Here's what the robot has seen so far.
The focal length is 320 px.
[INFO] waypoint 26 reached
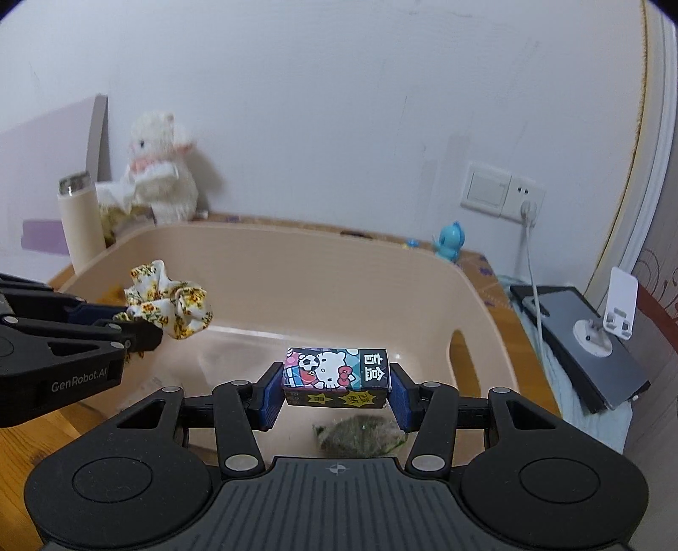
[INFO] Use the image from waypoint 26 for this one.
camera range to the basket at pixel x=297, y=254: 28.0 cm
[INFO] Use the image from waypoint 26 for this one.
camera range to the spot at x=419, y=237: 60.7 cm
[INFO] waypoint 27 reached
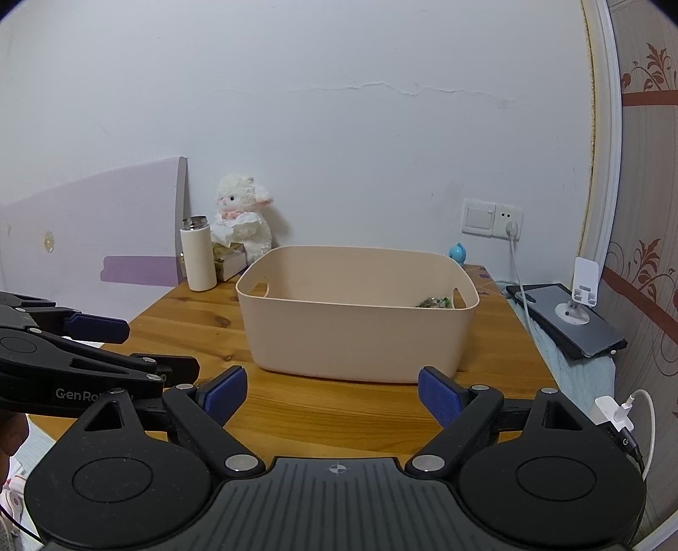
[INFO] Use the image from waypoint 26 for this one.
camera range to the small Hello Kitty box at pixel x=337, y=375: 12.7 cm
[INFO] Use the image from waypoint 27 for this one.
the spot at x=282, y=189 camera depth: 80.7 cm
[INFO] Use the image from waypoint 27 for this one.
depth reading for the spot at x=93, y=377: 8.6 cm
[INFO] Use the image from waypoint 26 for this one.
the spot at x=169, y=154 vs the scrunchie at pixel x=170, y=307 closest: the scrunchie at pixel x=170, y=307
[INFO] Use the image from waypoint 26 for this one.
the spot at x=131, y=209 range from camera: 42.6 cm
